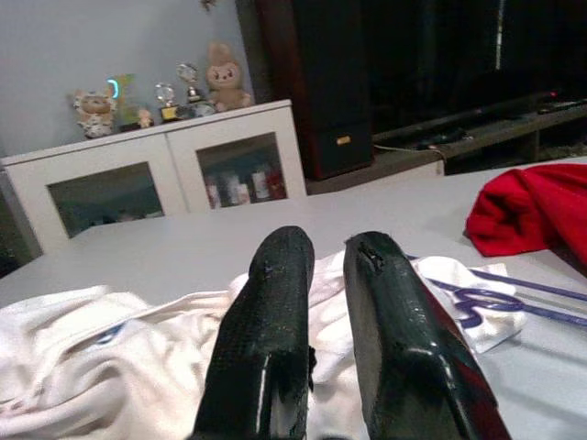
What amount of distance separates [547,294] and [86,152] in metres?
1.030

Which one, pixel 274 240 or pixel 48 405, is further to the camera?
pixel 48 405

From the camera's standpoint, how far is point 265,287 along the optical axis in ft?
0.231

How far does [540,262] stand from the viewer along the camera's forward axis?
37.4cm

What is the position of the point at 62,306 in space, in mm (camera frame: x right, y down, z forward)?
(-204, 77, 320)

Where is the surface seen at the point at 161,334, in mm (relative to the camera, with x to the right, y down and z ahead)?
(-93, 79, 253)

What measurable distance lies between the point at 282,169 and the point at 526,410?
1.040m

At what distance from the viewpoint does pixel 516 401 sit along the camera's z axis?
228mm

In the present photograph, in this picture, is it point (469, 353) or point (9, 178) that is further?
point (9, 178)

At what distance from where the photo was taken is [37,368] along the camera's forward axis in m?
0.257

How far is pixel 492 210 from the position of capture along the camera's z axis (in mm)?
443

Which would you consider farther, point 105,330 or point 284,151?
point 284,151

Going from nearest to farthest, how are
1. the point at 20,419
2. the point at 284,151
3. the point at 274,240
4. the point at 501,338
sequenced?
the point at 274,240
the point at 20,419
the point at 501,338
the point at 284,151

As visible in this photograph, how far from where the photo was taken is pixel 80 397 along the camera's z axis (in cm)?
21.9

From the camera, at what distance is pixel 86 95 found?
4.158ft

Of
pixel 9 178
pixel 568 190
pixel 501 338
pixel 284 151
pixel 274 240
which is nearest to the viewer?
pixel 274 240

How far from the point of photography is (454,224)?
50.6cm

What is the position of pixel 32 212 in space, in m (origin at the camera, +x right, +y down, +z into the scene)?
(-0.677, -0.015, 0.941)

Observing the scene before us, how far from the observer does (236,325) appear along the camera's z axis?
6.4cm

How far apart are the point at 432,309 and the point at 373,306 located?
0.41 inches

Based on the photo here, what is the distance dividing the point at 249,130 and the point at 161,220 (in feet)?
1.440

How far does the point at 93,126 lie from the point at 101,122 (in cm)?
3.0

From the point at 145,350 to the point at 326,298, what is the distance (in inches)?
4.71
